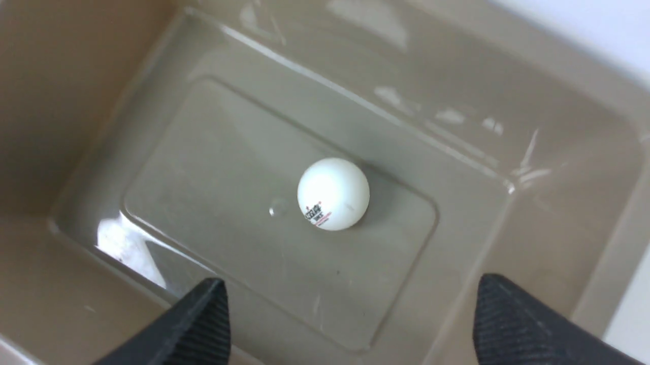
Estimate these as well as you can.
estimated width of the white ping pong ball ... 3.9 cm.
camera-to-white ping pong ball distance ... 24.0 cm.
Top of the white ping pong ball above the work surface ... 3.8 cm.
